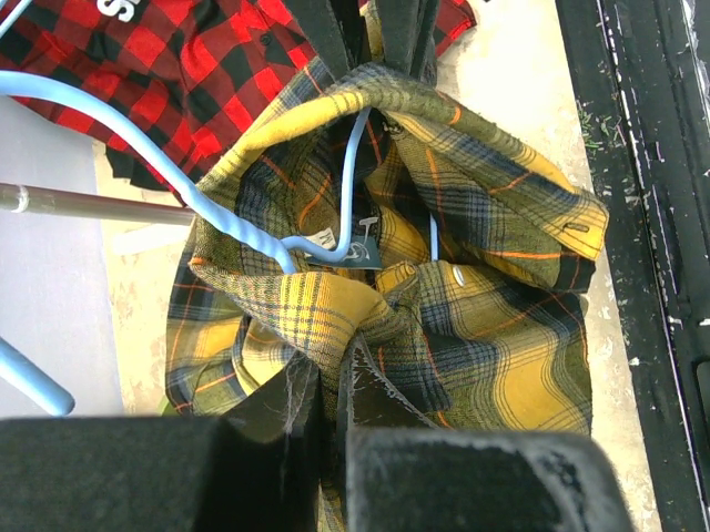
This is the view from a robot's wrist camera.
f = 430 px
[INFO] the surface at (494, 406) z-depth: 0.206 m
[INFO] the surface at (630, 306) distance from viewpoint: 0.416 m
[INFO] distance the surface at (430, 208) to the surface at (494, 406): 0.104 m
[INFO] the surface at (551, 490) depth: 0.031 m
